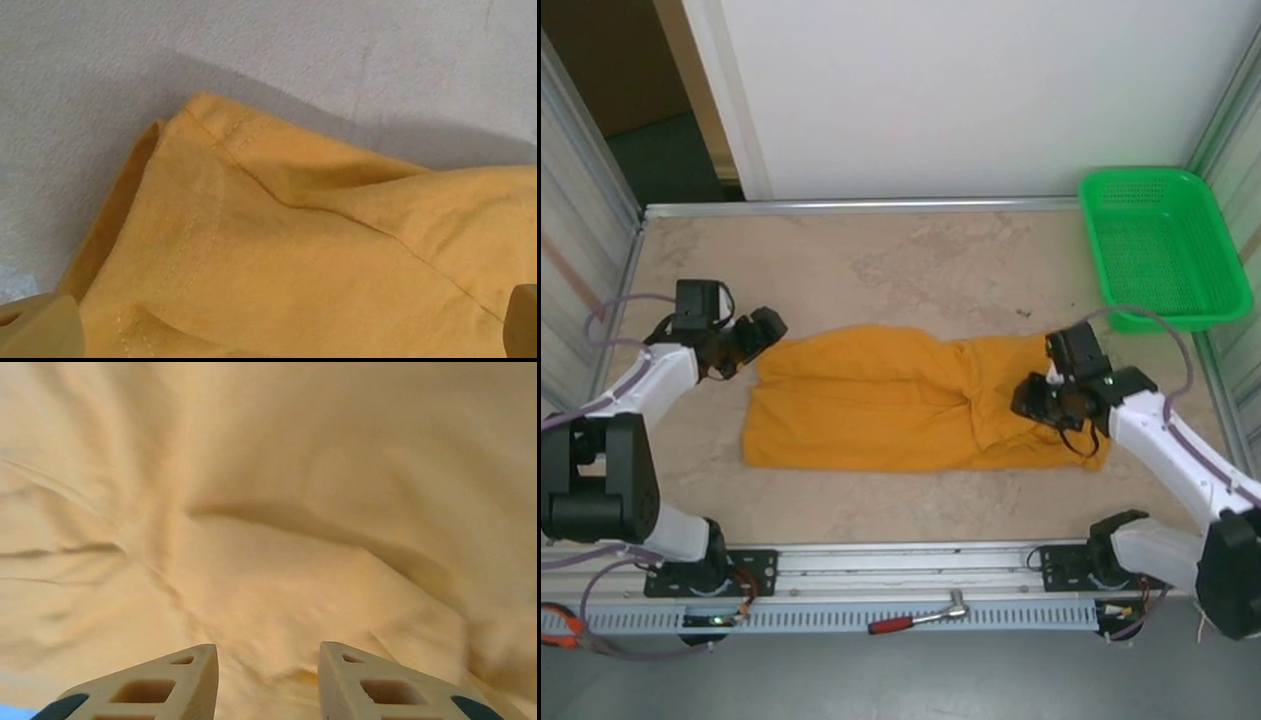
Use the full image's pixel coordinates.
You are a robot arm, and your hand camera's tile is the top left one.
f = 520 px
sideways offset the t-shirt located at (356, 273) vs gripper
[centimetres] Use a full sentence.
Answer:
The left/right displacement of the t-shirt located at (356, 273) relative to the tool tip is 2.2 centimeters to the right.
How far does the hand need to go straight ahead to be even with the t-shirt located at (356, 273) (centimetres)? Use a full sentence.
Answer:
Along the gripper's pointing direction, the t-shirt located at (356, 273) lies ahead of the fingertips by 6.1 centimeters.
